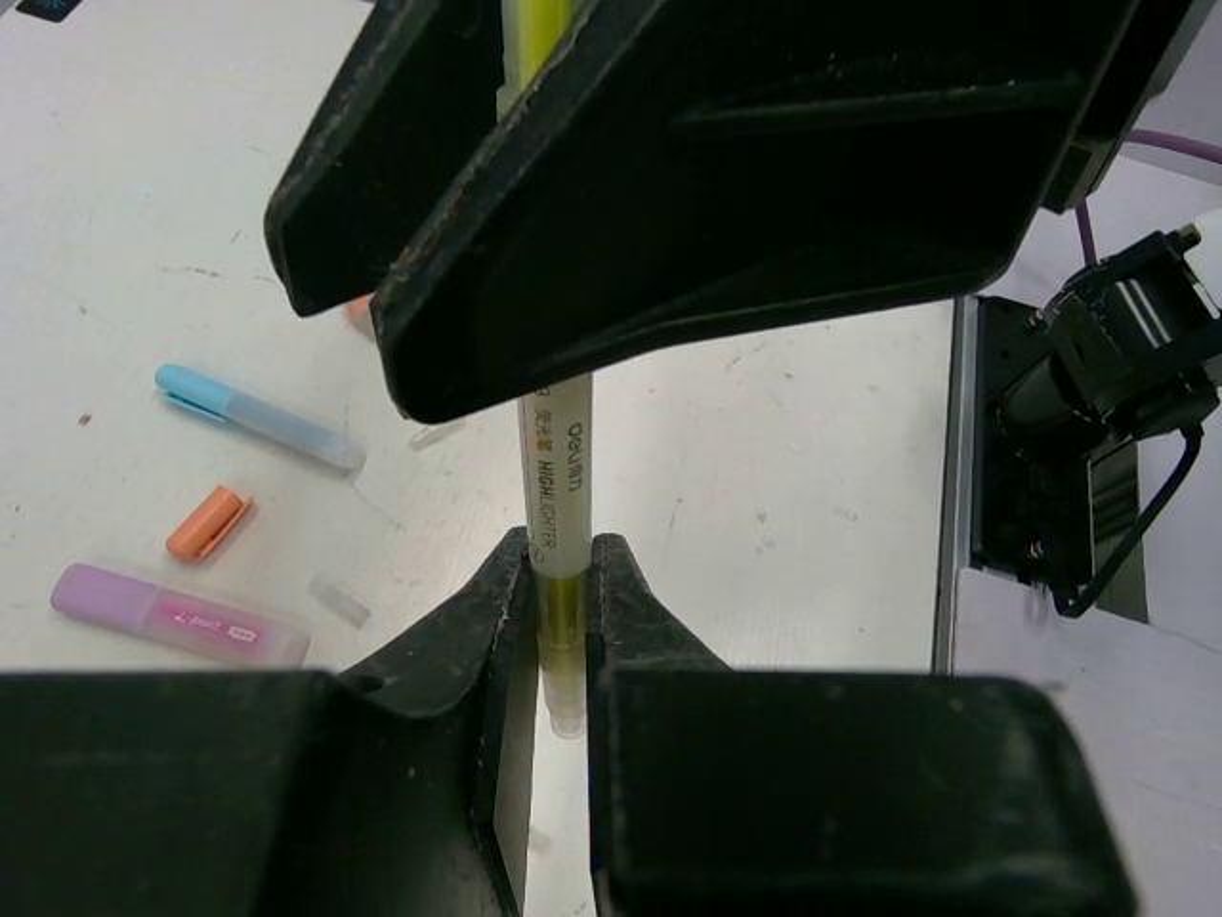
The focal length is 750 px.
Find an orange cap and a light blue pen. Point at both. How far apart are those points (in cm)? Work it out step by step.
Orange cap: at (218, 514), depth ≈ 37.3 cm
Light blue pen: at (197, 392), depth ≈ 39.9 cm
Offset in the image plane ≈ 6.8 cm
Depth offset = 39.9 − 37.3 = 2.6 cm
Distance = √(offset in the image plane² + depth offset²) = √(6.8² + 2.6²) = 7.3 cm
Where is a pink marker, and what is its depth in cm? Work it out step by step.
Location: (100, 597)
Edges: (58, 584), (304, 657)
Span in pixels = √((304 − 58)² + (657 − 584)²) = 257 px
Real span ≈ 11.9 cm
Depth = focal length × real span / span in pixels = 750 × 11.9 / 257 = 34.7 cm
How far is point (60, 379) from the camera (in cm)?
41.1
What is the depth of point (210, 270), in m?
0.45
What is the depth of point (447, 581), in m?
0.39
